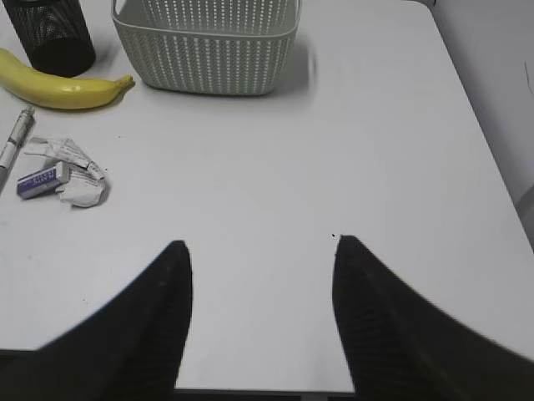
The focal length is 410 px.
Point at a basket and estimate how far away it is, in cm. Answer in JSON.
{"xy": [208, 50], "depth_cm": 43.1}
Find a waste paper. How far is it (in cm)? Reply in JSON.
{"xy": [83, 192], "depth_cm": 39.6}
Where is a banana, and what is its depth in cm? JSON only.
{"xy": [59, 88], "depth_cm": 44.8}
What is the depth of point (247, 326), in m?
0.33
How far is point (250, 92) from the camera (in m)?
0.49
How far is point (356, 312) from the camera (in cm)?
9.9
